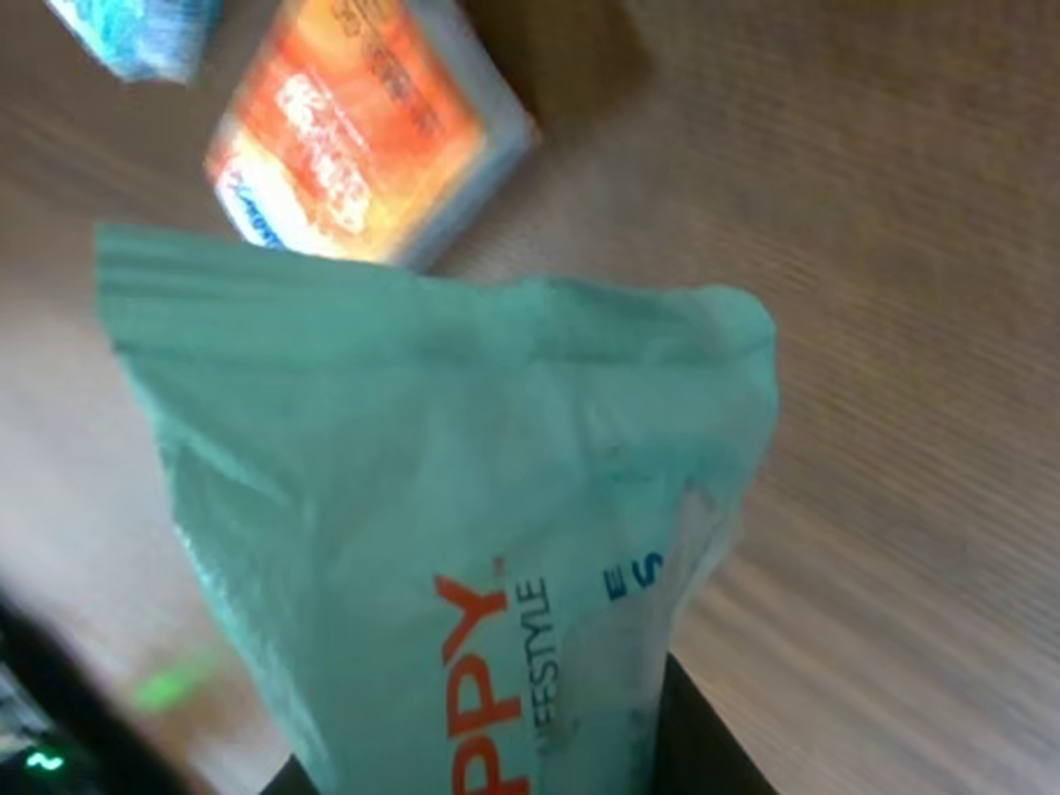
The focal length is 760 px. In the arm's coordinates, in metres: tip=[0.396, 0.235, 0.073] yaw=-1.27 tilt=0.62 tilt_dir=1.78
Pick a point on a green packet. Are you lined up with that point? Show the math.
Green packet: pixel (461, 454)
Going straight down, the gripper lands at: (746, 467)
Error right in the image ≈ 0.002 m
Error up in the image ≈ 0.037 m
Image right, in the arm's axes = (cos(yaw), sin(yaw)) = (cos(-1.27), sin(-1.27)) = (0.296, -0.955)
Image up, in the arm's axes = (-sin(yaw), cos(yaw)) = (0.955, 0.296)
Move = error right * image right + error up * image up = 0.002 * (0.296, -0.955) + 0.037 * (0.955, 0.296) = (0.036, 0.009) m
New position = tip + move = (0.396, 0.235) + (0.036, 0.009) = (0.432, 0.244) m
Distance to move = sqrt(0.036^2 + 0.009^2) = 0.037 m
Lined up (within 0.02 m)? 0.037 >= 0.02, so no
